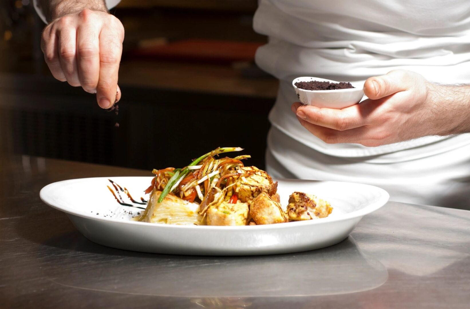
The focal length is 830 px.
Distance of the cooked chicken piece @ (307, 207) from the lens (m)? 0.850m.
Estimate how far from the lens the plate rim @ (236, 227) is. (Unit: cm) 79.2cm.
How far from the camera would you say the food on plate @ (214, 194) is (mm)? 900mm.
